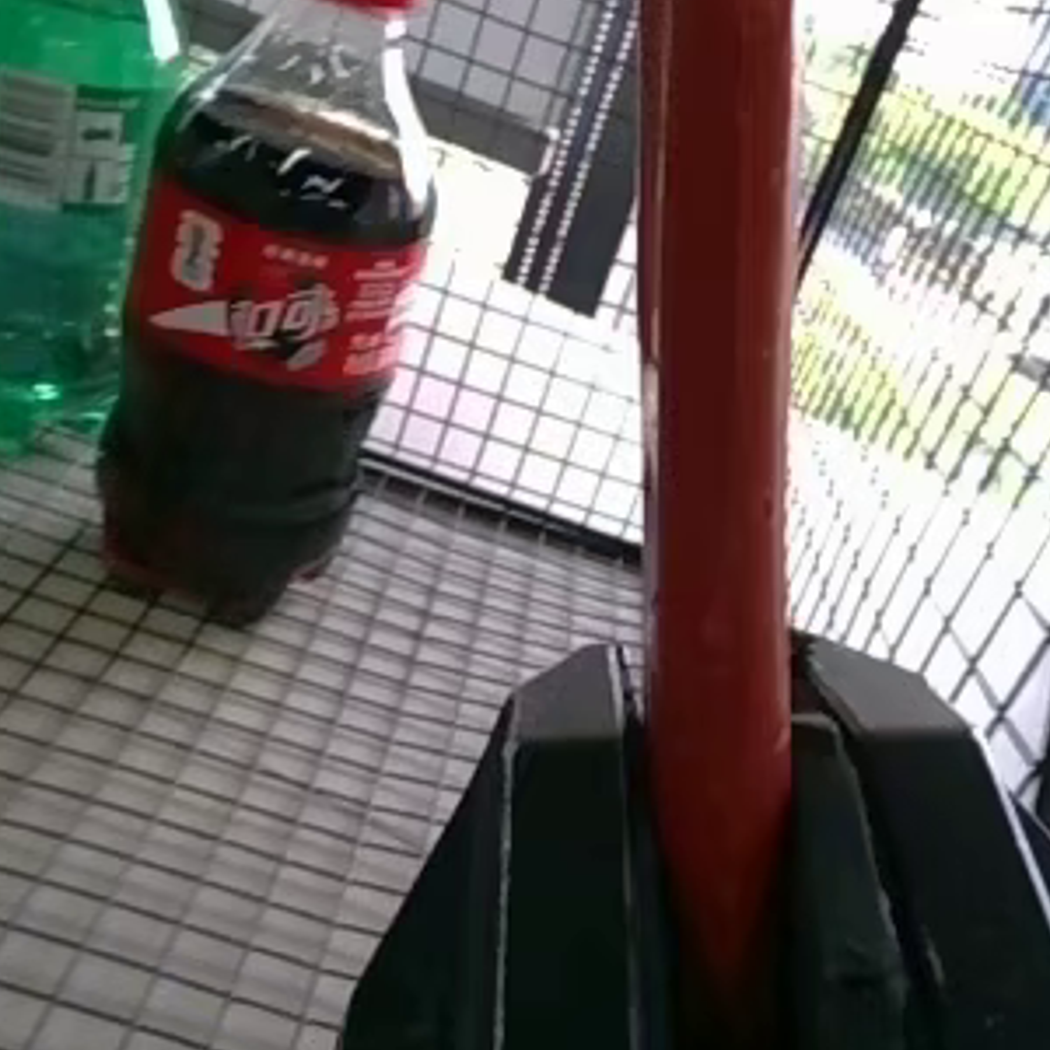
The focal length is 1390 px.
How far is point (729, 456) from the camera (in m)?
0.069
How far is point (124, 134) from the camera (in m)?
0.315
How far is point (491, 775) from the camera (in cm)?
7.5
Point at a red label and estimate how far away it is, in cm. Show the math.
Location: (229, 295)
Edge pixels: (139, 261), (400, 326)
Apparent size = √((400 − 139)² + (326 − 261)²) = 269 px
Physical size ≈ 5.4 cm
Depth = focal length × physical size ÷ apparent size = 1390 × 5.4 ÷ 269 = 27.9 cm
